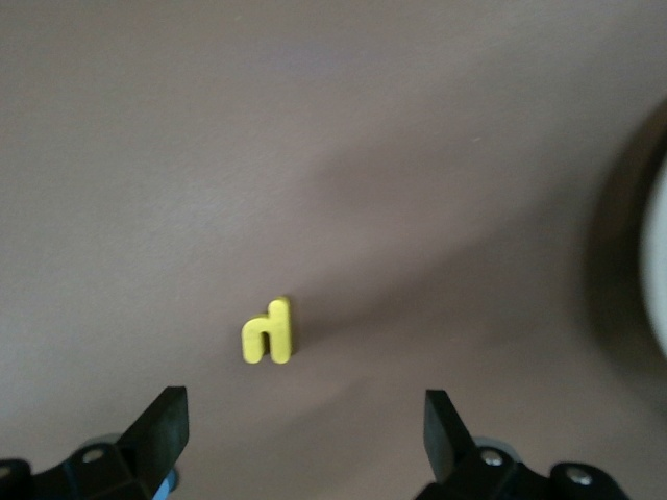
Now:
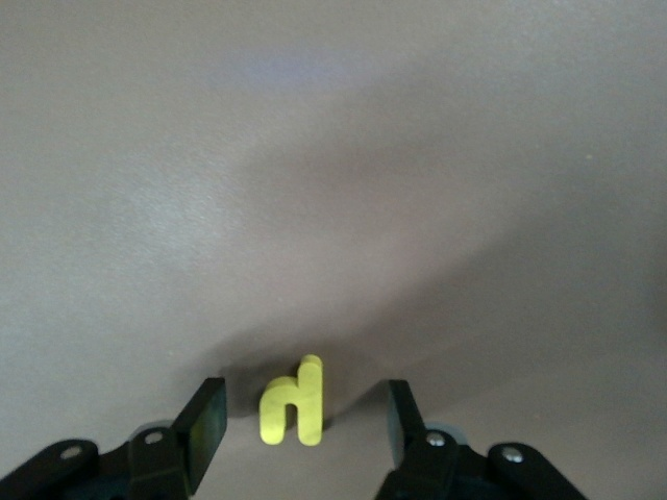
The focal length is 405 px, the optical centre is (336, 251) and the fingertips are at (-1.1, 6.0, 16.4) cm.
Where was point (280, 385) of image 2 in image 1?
[257, 319]
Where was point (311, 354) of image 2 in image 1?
[281, 295]
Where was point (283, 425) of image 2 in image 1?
[260, 346]
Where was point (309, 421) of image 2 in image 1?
[279, 342]
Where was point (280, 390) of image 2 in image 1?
[257, 322]
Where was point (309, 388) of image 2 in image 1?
[278, 319]
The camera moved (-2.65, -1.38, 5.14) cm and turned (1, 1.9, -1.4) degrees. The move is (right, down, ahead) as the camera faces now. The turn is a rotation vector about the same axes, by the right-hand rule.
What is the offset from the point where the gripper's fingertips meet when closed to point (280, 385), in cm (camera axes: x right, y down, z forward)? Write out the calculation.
Same point in image 1: (257, 319)
Lens distortion: small
With the camera's turn undone = (257, 319) rotated by (-1, -1.9, 1.4) degrees = (241, 325)
Disparity in y = 325 - 385 = -60 px
Pixels from centre = 325 - 251 = 74 px
Depth = (focal length * move down - pixels from centre * move ahead) / disparity = (405 * (-1.38) - 74 * 5.14) / (-60) = (-558.9 - 380.36) / (-60) = -939.26 / (-60) = 15.7 cm
Right of the camera = (x - centre x) * depth / focal length = (280 - 336) * 15.7 / 405 = -2.2 cm
Down from the camera = (y - centre y) * depth / focal length = (385 - 251) * 15.7 / 405 = 5.2 cm
Offset = (right, down, depth) - fingertips = (-2.2, 5.2, 15.7) - (-1.1, 6.0, 16.4) = (-1.1, -0.8, -0.7) cm
Would the fingertips close on that exact spot? yes
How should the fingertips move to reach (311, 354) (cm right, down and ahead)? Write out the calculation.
Same point in image 1: (281, 295)
Lens distortion: small
With the camera's turn undone = (281, 295) rotated by (-1, -1.9, 1.4) degrees = (266, 301)
Disparity in y = 301 - 354 = -53 px
Pixels from centre = 301 - 251 = 50 px
Depth = (focal length * move down - pixels from centre * move ahead) / disparity = (405 * (-1.38) - 50 * 5.14) / (-53) = (-558.9 - 257) / (-53) = -815.9 / (-53) = 15.4 cm
Right of the camera = (x - centre x) * depth / focal length = (311 - 336) * 15.4 / 405 = -1.0 cm
Down from the camera = (y - centre y) * depth / focal length = (354 - 251) * 15.4 / 405 = 3.9 cm
Offset = (right, down, depth) - fingertips = (-1.0, 3.9, 15.4) - (-1.1, 6.0, 16.4) = (0.1, -2.1, -1.0) cm
Would the fingertips close on that exact spot? no
